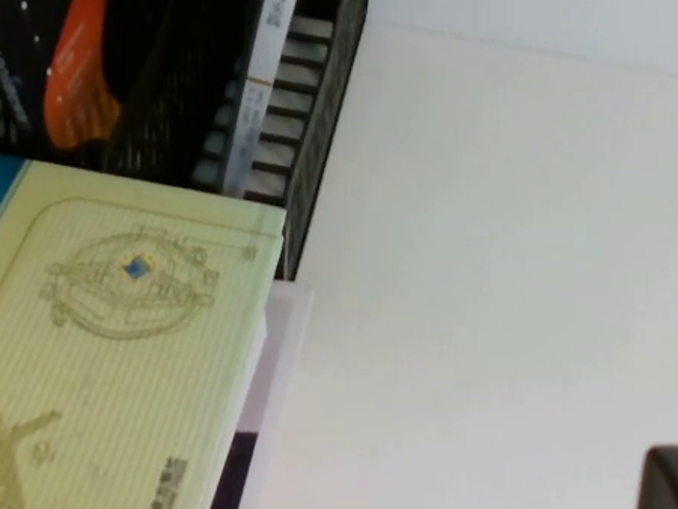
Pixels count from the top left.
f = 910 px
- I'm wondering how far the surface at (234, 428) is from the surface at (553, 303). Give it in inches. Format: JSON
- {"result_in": 8.3}
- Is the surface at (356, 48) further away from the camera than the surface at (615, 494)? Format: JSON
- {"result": true}
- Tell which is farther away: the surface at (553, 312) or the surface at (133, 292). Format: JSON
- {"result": "surface at (553, 312)"}
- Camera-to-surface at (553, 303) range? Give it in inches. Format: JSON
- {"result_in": 19.4}
